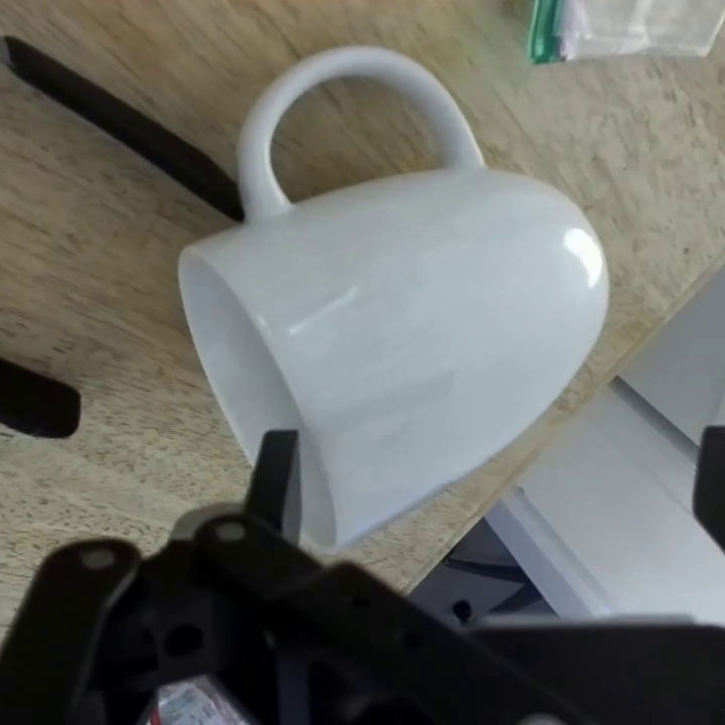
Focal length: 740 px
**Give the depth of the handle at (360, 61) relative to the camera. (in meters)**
0.203m.

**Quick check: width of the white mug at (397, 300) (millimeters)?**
109mm.

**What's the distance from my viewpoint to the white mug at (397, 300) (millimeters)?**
174mm.

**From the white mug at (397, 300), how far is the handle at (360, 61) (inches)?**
2.9in.

